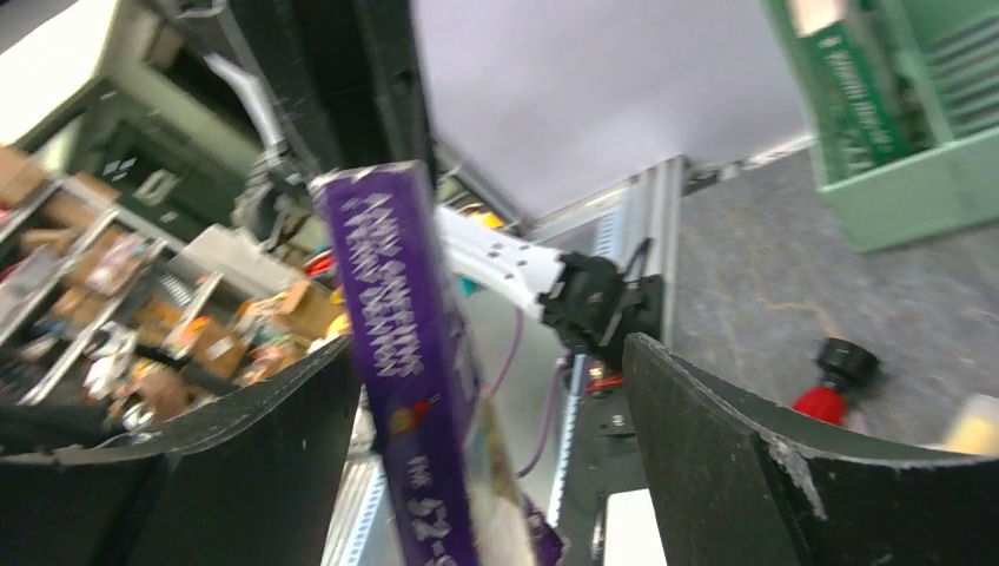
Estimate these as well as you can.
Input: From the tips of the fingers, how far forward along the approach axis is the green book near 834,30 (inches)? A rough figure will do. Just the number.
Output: 11
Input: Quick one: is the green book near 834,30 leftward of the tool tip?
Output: no
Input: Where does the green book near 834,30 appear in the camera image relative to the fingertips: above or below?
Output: above
